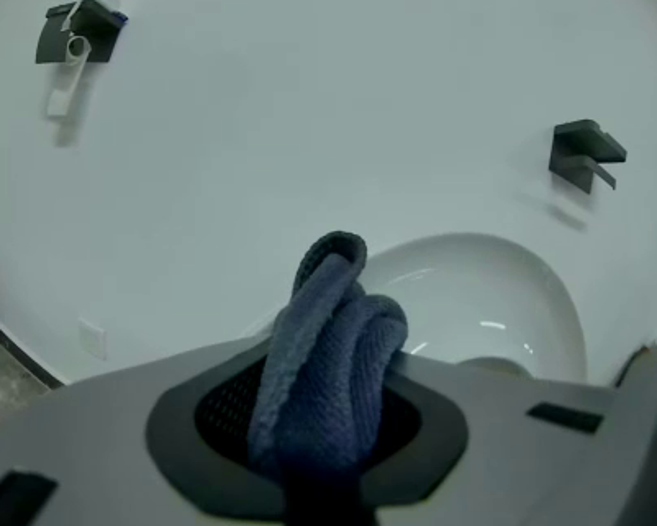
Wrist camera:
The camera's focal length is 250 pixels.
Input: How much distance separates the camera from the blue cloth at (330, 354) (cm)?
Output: Around 8.1 centimetres
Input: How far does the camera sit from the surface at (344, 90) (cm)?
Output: Around 34.5 centimetres
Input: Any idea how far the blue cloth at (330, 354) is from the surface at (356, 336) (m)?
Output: Around 0.011 metres
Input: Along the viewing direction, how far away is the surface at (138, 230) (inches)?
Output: Around 15.3 inches
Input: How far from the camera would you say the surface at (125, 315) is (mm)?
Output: Around 436 millimetres
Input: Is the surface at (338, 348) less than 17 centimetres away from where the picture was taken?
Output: Yes
